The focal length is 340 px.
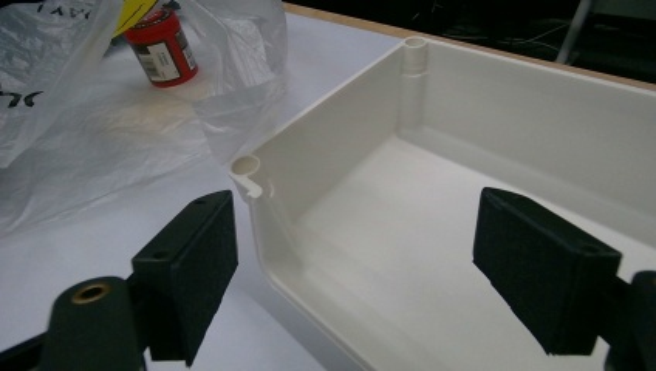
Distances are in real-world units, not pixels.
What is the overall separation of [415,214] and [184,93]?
318mm

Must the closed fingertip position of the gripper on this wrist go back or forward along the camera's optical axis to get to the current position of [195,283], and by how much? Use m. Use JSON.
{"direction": "back", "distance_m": 0.042}

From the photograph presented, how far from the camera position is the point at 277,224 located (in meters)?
0.193

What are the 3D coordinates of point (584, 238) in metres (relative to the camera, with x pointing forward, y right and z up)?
(0.069, 0.053, -0.011)

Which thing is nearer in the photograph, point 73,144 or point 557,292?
point 557,292

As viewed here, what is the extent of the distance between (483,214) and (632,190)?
212mm

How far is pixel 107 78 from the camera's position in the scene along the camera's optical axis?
46.0 cm

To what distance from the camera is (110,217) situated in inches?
11.25

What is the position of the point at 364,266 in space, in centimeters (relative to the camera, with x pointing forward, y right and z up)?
(22.8, 2.5, -5.5)

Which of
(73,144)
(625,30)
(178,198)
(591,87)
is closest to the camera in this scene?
(591,87)

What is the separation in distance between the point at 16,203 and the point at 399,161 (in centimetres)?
35.4

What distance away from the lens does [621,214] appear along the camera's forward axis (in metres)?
0.235

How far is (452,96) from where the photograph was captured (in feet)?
0.909

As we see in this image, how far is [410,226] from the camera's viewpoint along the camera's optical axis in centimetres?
24.6

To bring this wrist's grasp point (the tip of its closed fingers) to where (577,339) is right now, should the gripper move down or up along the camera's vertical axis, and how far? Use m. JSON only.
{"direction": "down", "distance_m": 0.026}

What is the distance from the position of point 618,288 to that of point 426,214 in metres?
0.188

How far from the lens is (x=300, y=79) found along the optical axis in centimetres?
40.5

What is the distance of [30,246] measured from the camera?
0.273 m

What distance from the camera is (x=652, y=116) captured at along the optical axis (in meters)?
0.202

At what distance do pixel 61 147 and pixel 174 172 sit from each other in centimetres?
15.5

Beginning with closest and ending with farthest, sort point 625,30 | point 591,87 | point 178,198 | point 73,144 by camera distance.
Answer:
1. point 591,87
2. point 178,198
3. point 73,144
4. point 625,30

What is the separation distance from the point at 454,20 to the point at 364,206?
200.2 cm

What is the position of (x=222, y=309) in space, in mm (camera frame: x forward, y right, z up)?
(219, -69, -82)

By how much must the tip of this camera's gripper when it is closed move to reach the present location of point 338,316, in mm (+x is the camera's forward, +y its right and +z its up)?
(95, -2, -74)

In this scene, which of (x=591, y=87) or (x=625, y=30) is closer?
(x=591, y=87)

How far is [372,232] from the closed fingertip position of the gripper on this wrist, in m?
0.138
